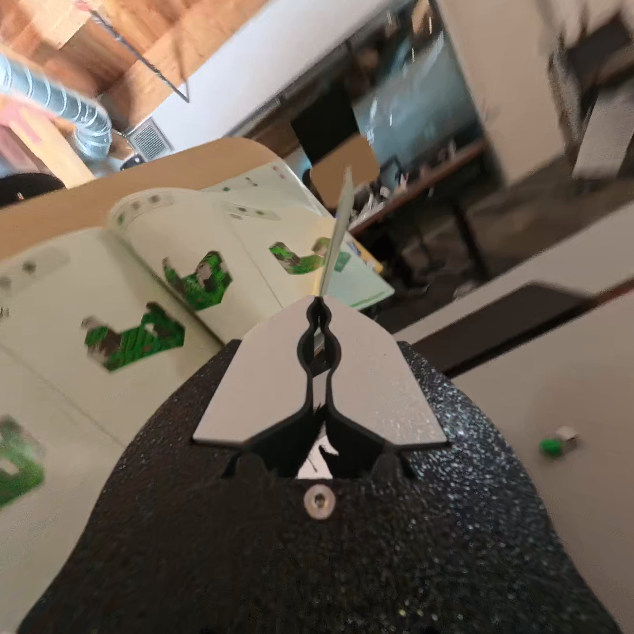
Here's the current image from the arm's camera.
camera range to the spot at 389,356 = 0.09 m
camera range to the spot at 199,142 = 3.25 m
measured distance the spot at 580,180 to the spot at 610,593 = 3.33 m
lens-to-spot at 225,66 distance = 2.97 m
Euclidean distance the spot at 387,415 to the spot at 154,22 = 4.25 m
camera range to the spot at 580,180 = 2.32 m
